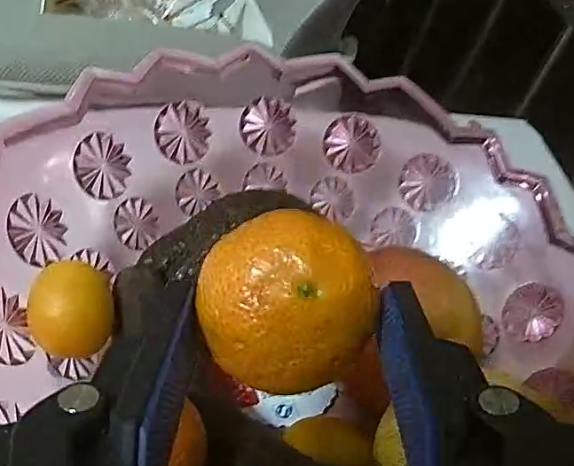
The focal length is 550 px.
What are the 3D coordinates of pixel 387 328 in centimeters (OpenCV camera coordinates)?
(2.0, 2.0, 11.0)

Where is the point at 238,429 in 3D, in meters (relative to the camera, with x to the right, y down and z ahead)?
(-0.016, 0.068, 0.180)

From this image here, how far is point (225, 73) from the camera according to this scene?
0.250m

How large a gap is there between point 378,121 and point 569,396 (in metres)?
0.161

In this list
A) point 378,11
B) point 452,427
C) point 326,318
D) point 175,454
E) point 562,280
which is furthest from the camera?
point 378,11

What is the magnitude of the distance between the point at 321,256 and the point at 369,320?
0.018 m

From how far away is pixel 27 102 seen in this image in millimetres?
291

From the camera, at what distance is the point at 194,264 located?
0.664ft

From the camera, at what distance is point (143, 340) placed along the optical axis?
9.7 centimetres

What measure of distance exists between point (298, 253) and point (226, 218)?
0.107 meters

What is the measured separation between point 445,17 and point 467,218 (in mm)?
524

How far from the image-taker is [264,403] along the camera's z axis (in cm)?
22.1

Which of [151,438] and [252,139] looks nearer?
[151,438]

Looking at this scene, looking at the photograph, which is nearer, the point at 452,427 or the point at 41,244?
the point at 452,427

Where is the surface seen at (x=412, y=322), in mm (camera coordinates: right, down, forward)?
(24, 18, 103)

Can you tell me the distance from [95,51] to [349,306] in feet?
0.838

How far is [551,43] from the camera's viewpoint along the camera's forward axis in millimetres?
509

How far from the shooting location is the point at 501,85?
59.9 centimetres

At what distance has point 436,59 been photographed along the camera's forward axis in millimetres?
715

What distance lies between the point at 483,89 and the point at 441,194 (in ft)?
1.415

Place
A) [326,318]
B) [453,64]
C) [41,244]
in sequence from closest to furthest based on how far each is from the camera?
[326,318], [41,244], [453,64]

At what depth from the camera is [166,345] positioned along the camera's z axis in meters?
0.096

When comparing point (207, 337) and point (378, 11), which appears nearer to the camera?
point (207, 337)
